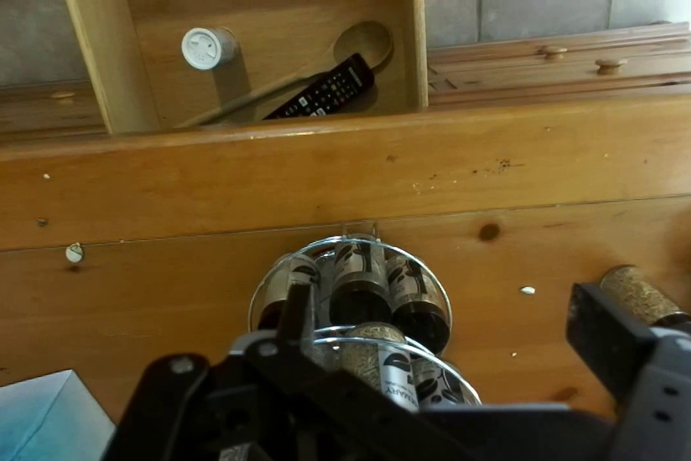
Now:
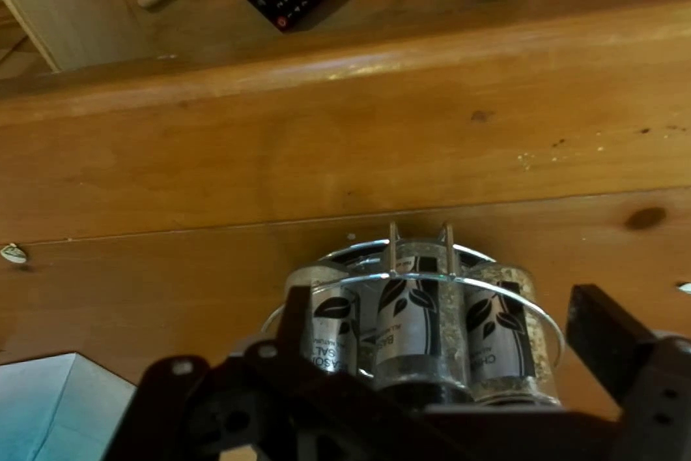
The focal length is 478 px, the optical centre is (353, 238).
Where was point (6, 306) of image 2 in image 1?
[38, 311]
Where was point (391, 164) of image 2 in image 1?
[343, 187]
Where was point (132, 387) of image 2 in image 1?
[106, 419]
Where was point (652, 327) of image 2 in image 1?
[515, 330]
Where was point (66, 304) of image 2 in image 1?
[90, 308]
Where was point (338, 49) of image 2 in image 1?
[319, 119]
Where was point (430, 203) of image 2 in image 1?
[366, 216]
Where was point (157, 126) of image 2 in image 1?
[213, 155]
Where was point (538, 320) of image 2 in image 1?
[431, 282]
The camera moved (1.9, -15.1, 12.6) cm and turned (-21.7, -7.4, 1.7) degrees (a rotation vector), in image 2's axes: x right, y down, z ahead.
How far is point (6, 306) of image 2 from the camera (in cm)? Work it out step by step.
Match in image 1: (38, 311)
Lens distortion: small
Without the rotation = (38, 311) rotated by (21.7, 7.4, -1.7) degrees = (117, 137)
Shift in y = 137 − 306 = -169 px
Pixels from centre = 137 − 238 = -101 px
Depth = (focal length × move down − pixels from centre × move ahead) ÷ shift = (478 × (-15.1) − (-101) × 12.6) ÷ (-169) = (-7217.8 − (-1272.6)) ÷ (-169) = -5945.2 ÷ (-169) = 35.2 cm
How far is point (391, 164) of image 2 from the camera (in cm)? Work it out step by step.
Match in image 1: (343, 187)
Lens distortion: small
Without the rotation = (343, 187) rotated by (21.7, 7.4, -1.7) degrees = (404, -16)
Shift in y = -16 − 164 = -180 px
Pixels from centre = -16 − 238 = -254 px
Depth = (focal length × move down − pixels from centre × move ahead) ÷ shift = (478 × (-15.1) − (-254) × 12.6) ÷ (-180) = (-7217.8 − (-3200.4)) ÷ (-180) = -4017.4 ÷ (-180) = 22.3 cm
